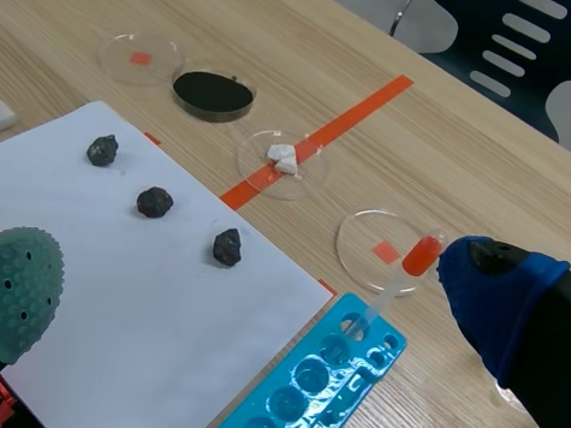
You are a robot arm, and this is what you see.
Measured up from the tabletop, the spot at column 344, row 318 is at 71 mm.
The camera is 327 mm above the tabletop.
